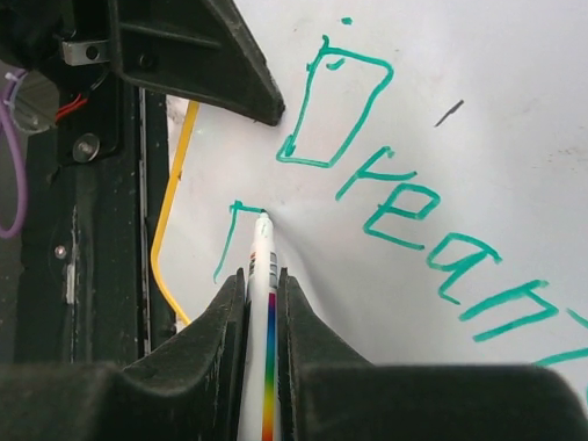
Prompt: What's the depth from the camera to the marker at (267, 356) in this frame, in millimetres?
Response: approximately 108 millimetres

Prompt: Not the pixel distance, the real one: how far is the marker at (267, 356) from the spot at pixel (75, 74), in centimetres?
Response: approximately 40.9 centimetres

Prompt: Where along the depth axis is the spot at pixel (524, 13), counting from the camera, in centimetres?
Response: approximately 11.4 centimetres

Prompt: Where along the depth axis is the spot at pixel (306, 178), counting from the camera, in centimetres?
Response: approximately 18.4 centimetres

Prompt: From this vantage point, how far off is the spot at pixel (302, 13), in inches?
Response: approximately 6.3 inches

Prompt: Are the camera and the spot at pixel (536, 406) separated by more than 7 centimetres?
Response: no

